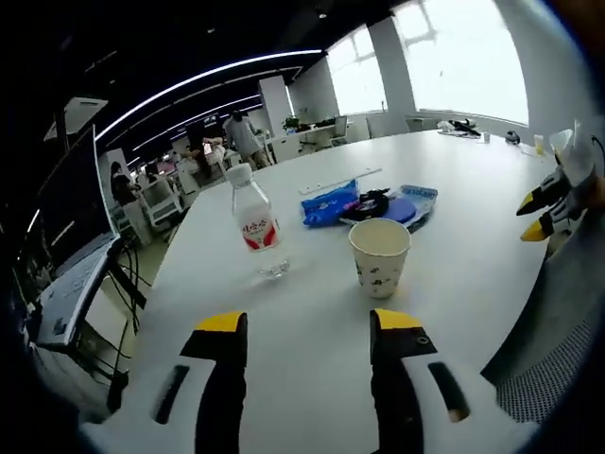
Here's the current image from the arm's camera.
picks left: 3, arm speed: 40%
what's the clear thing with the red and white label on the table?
It's a plastic bottle.
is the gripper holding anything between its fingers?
No, it's empty.
How far do you reckon the white table seen at <473, 275> is from the blue packet seen at <329, 204>, in cm? Leave out the unit.
30.5
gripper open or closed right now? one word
Open
Does the spot seen at <379, 256> appear deeper in the image than the spot at pixel <329, 78>? Answer yes or no.
No
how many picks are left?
There are 3 picks left.
Please tell me the depth of the blue packet seen at <329, 204> as seen from the camera. I need it in cm. Leave out the unit.
41.5
What's the distance to the blue disc seen at <395, 210> from the camera position, in cm? Leave out the unit.
37.2
